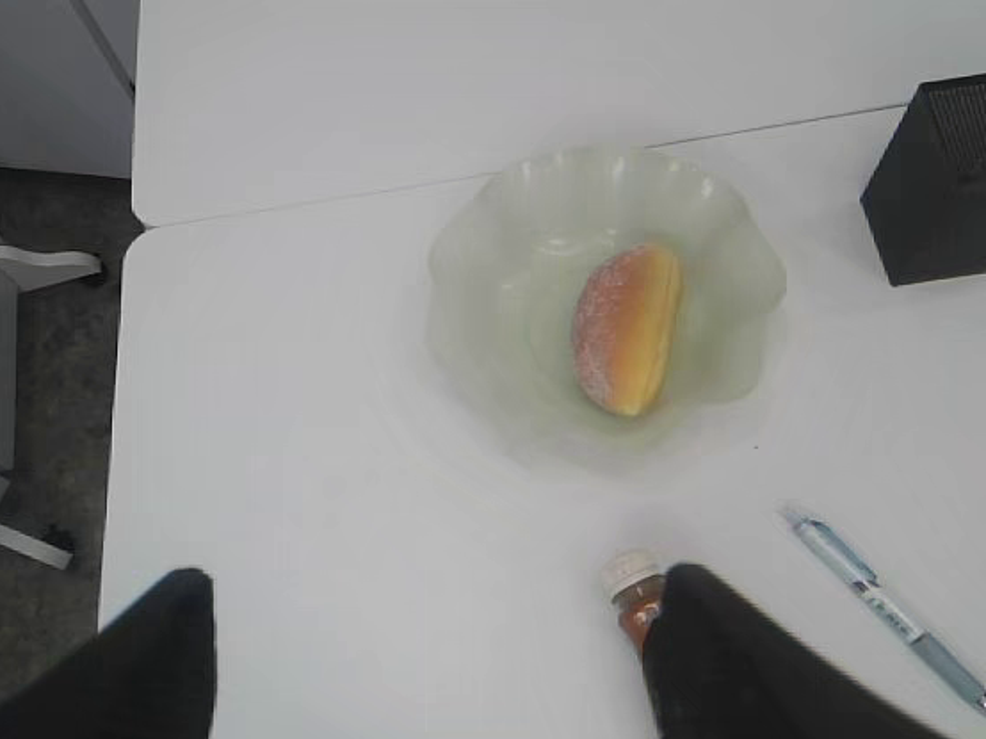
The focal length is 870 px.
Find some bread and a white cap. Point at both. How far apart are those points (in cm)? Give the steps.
Bread: at (632, 298), depth: about 53.1 cm
White cap: at (636, 565), depth: about 49.1 cm
Difference across the image: about 15.4 cm
Depth difference = 53.1 - 49.1 = 4.0 cm
Distance = sqrt(difference across the image^2 + depth difference^2) = sqrt(15.4^2 + 4.0^2) = 15.9 cm
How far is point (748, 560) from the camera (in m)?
0.520
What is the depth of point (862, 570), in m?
0.500
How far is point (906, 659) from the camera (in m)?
0.485
